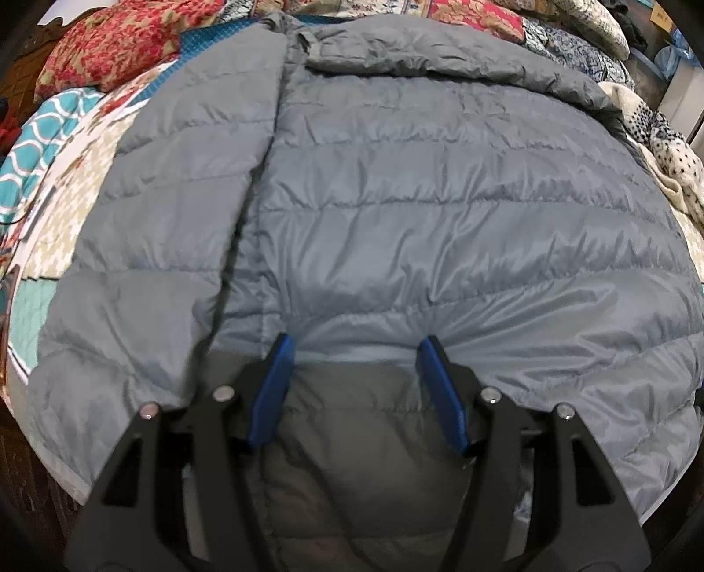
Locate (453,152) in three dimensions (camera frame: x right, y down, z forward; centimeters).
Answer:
(5.6, -7.3, 13.8)

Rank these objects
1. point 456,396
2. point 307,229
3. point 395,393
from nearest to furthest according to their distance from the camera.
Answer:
1. point 456,396
2. point 395,393
3. point 307,229

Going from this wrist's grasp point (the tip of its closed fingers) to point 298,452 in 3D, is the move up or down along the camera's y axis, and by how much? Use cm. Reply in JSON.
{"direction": "down", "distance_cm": 2.9}

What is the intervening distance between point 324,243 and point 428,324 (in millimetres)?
55

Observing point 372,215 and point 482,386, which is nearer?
point 482,386

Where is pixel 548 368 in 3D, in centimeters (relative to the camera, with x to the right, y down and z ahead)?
(7.6, 3.5, 8.3)

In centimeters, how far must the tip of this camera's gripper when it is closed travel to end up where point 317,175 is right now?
9.1

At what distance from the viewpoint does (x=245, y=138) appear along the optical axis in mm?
135

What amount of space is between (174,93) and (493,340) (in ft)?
0.886

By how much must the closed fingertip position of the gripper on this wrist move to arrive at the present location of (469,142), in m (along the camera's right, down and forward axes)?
(0.070, -0.120, 0.012)

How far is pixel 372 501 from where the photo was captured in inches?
2.80

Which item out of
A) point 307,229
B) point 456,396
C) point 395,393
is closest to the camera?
point 456,396

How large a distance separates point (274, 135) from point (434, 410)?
17.5 centimetres

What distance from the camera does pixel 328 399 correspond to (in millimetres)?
96

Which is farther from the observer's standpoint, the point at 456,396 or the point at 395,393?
the point at 395,393

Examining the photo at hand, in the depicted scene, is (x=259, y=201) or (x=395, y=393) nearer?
(x=395, y=393)

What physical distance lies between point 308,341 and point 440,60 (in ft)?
0.922

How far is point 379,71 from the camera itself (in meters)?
0.197

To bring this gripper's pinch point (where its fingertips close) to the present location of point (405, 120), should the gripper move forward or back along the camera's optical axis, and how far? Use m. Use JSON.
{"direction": "forward", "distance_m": 0.026}

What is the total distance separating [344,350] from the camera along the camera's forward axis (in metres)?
0.106

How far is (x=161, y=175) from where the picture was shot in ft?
0.403

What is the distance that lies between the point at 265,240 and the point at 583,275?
0.504 feet

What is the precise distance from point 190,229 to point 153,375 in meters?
0.066

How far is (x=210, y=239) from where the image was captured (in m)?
0.105

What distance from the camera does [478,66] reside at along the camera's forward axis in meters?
0.190

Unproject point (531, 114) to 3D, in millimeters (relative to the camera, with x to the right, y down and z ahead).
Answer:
(155, -146, 168)

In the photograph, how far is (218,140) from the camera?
133 mm
